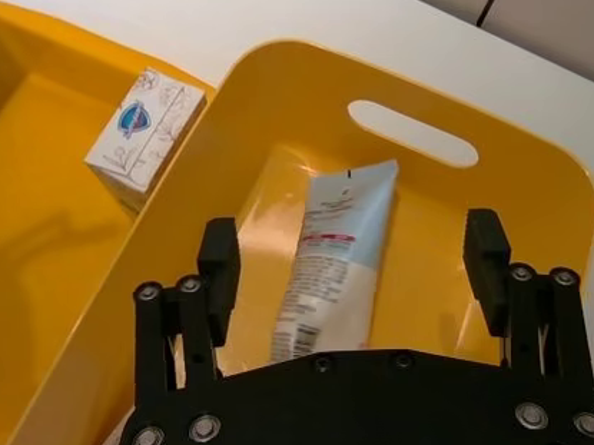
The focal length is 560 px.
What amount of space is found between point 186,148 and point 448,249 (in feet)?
0.626

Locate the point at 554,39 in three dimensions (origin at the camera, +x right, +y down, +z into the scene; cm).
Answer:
(19.2, -13.6, 39.7)

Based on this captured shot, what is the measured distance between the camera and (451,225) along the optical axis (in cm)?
37.0

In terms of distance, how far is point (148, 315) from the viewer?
153 mm

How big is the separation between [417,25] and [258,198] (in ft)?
0.605

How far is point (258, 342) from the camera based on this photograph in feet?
1.156

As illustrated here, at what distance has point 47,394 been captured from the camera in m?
0.239

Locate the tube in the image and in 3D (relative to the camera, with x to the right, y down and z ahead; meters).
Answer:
(335, 265), at (0.023, 0.025, 0.334)

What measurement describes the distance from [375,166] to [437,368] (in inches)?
9.68

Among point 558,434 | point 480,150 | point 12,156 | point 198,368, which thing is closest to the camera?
point 558,434

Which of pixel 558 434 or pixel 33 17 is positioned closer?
pixel 558 434

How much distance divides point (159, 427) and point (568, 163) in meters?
0.222

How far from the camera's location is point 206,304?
0.156 metres

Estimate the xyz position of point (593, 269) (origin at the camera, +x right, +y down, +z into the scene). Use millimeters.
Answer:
(203, 33, 376)

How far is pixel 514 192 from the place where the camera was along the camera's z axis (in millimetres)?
308

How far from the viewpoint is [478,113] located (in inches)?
10.48

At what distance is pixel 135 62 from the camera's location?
0.337 metres

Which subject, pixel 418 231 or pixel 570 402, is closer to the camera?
pixel 570 402
